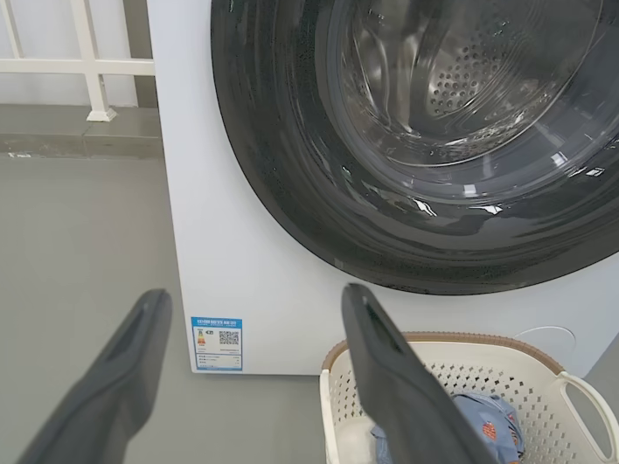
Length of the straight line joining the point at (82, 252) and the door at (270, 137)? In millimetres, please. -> 593 millimetres
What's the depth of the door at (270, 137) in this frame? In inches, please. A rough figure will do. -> 15 inches
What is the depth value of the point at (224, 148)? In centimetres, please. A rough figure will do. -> 40 centimetres
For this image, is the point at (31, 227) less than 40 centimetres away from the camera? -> no
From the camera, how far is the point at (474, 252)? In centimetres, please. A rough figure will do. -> 45 centimetres
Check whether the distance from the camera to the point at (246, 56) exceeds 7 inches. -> yes
